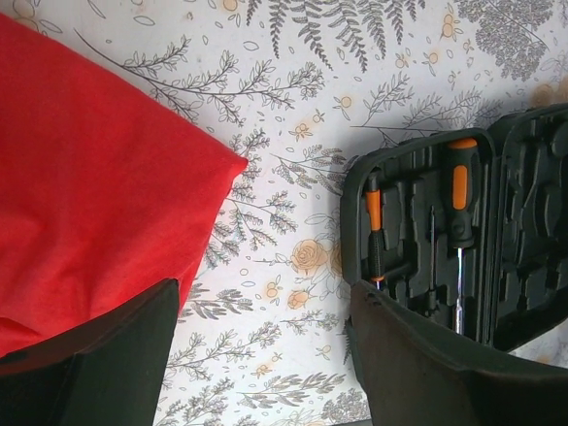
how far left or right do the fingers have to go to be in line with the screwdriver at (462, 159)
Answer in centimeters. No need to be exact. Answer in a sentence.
The side-to-side move that centers the gripper on the screwdriver at (462, 159) is 16 cm right.

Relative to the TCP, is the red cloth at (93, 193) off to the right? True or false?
False

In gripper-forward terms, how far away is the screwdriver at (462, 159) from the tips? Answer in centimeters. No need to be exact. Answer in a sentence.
The remaining forward travel before the fingers are even with the screwdriver at (462, 159) is 16 cm.

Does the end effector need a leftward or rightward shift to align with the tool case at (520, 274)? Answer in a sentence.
To bring the tool in line with the tool case at (520, 274), nudge it right.

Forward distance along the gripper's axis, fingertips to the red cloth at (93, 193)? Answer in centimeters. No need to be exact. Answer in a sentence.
Along the gripper's pointing direction, the red cloth at (93, 193) lies ahead of the fingertips by 7 cm.

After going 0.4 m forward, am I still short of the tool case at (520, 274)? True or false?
False

